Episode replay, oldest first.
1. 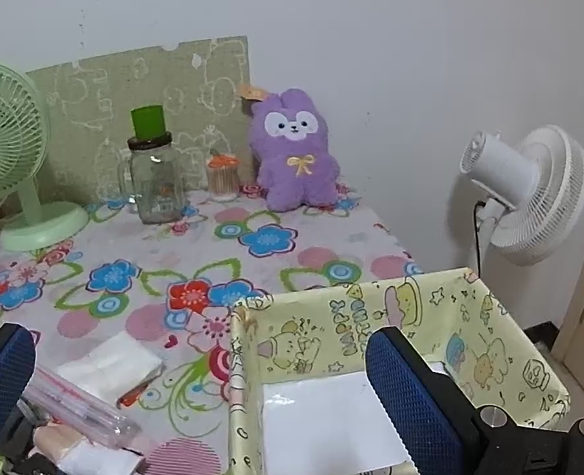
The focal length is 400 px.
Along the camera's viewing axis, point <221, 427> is 0.29 m out.
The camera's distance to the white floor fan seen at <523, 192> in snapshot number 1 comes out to 0.69 m.
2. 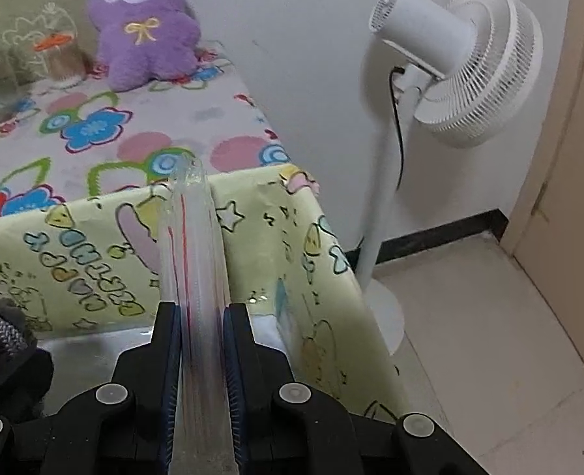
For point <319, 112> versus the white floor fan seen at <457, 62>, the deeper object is point <319, 112>.
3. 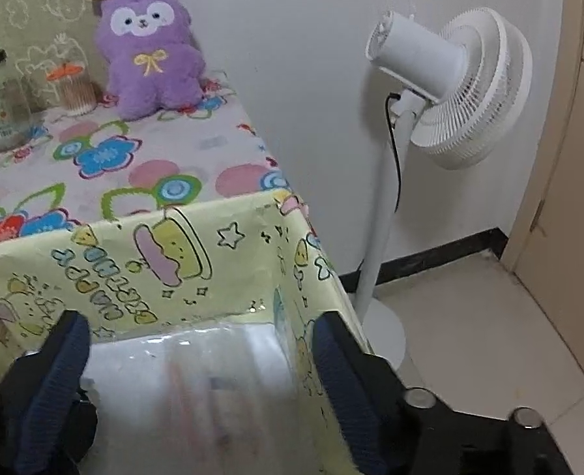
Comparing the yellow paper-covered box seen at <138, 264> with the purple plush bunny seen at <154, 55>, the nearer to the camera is the yellow paper-covered box.
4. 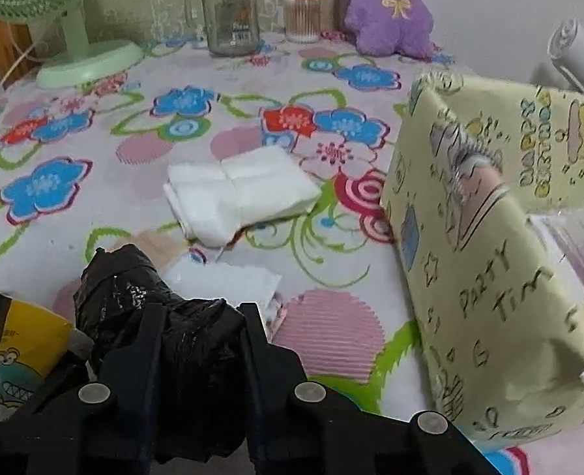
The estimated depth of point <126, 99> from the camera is 0.41 m.
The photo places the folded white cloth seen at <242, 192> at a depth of 0.23 m.
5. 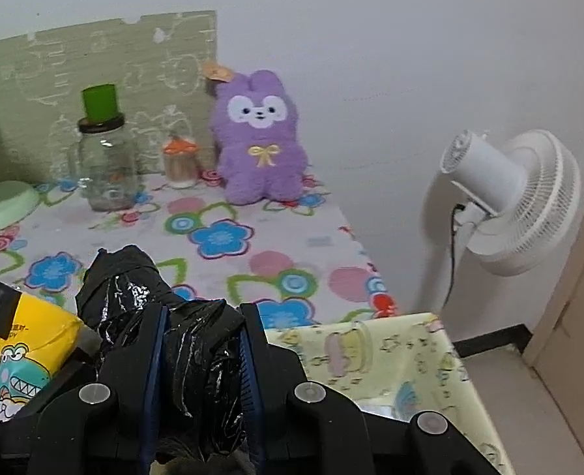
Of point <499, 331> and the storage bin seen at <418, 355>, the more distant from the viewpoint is point <499, 331>.
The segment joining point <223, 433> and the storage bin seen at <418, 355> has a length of 0.20 m.
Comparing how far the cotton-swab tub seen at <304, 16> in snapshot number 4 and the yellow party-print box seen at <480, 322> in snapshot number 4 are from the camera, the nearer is the yellow party-print box.
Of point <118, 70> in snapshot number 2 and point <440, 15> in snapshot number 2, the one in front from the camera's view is point <118, 70> in snapshot number 2.
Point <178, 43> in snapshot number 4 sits 0.58 m from the camera.
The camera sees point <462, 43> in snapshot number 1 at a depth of 0.73 m.
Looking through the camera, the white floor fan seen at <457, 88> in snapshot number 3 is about 0.57 m away.
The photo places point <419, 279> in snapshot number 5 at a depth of 0.98 m.
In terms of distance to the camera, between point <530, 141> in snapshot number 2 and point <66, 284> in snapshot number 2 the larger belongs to point <530, 141> in snapshot number 2.
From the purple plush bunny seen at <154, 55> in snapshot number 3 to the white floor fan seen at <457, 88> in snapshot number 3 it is 0.46 m.
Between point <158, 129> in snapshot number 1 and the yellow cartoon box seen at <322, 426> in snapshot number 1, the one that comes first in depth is the yellow cartoon box seen at <322, 426> in snapshot number 1.
